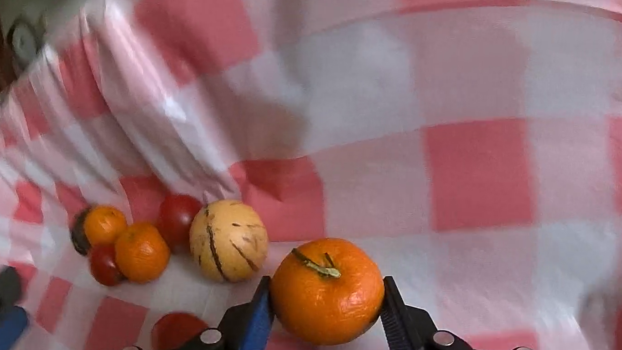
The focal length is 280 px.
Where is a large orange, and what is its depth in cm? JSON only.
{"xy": [328, 300], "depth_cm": 9.5}
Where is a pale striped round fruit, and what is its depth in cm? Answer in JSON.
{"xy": [228, 248], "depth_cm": 13.0}
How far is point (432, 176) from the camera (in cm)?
13.2
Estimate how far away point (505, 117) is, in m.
0.109
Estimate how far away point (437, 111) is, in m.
0.116
